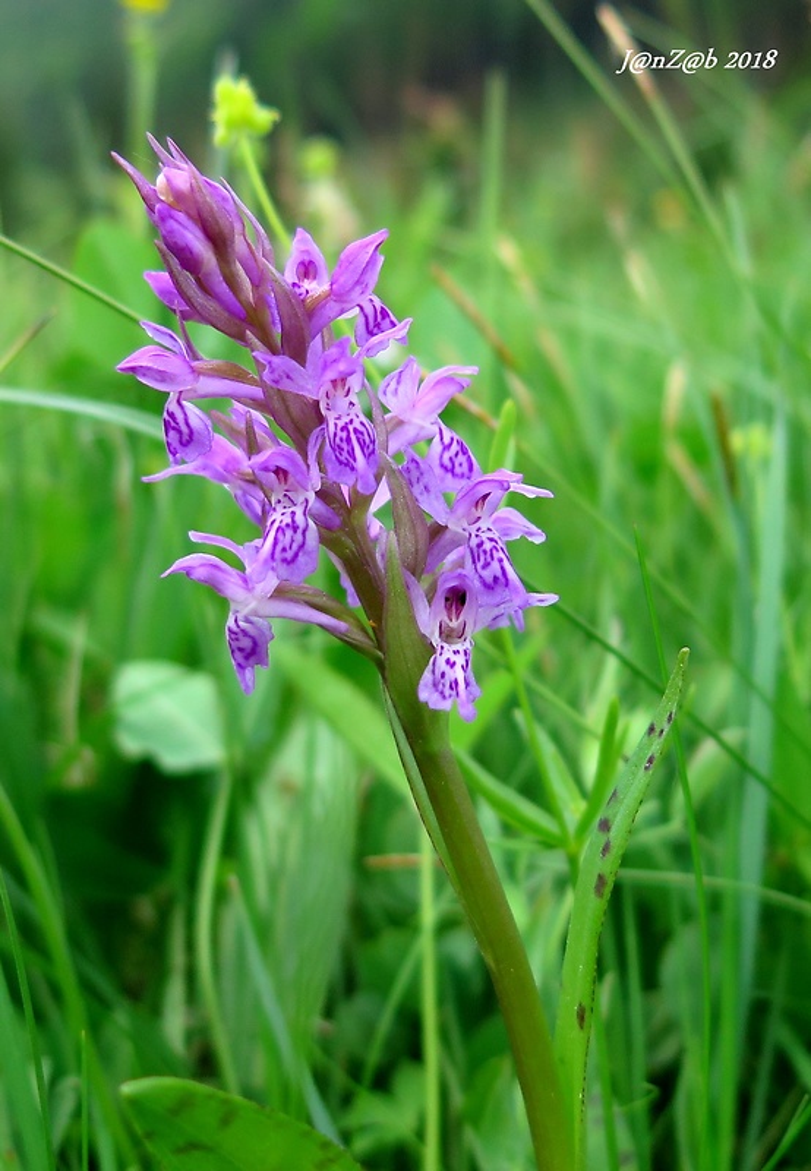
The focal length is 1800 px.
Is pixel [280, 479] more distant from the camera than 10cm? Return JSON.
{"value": true}
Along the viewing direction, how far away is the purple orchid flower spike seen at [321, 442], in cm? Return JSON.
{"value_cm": 19.8}
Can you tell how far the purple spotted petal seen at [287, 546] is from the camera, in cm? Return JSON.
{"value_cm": 19.4}
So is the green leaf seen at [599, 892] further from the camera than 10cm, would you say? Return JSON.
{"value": true}
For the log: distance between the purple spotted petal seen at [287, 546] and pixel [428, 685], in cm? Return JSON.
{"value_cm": 2.2}
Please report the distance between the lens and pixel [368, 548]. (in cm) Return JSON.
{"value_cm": 20.1}
